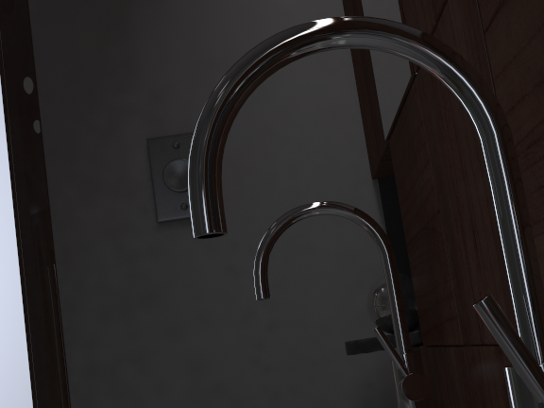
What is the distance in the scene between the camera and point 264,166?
5.27 ft

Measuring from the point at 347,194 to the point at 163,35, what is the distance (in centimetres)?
47

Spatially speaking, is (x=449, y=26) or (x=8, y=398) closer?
(x=449, y=26)

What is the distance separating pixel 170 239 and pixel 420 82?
0.76 m

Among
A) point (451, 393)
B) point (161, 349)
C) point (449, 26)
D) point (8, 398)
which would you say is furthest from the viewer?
point (8, 398)

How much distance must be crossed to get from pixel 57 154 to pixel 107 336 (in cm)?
36

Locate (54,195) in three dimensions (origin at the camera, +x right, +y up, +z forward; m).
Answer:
(-0.41, 0.02, 1.61)

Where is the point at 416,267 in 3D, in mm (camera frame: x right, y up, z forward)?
(207, -92, 1190)

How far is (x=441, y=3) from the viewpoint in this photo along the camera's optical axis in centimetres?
78

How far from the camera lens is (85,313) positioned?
61.9 inches

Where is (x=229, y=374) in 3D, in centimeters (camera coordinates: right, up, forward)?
(-8, -31, 154)

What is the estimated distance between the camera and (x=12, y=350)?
3145mm

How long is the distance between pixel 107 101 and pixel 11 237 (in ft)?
5.69

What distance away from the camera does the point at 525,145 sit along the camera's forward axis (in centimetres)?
58

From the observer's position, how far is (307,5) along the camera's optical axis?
166 centimetres

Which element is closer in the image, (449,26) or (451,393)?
(449,26)

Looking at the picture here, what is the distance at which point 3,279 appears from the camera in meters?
3.19

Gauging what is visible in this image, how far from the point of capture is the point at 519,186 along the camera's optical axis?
0.46 metres

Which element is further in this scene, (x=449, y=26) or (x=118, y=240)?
(x=118, y=240)

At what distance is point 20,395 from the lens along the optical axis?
3.12m

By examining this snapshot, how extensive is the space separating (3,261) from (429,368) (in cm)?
234

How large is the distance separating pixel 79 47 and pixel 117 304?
502 mm

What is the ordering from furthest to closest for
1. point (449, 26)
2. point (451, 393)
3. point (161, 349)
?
point (161, 349), point (451, 393), point (449, 26)
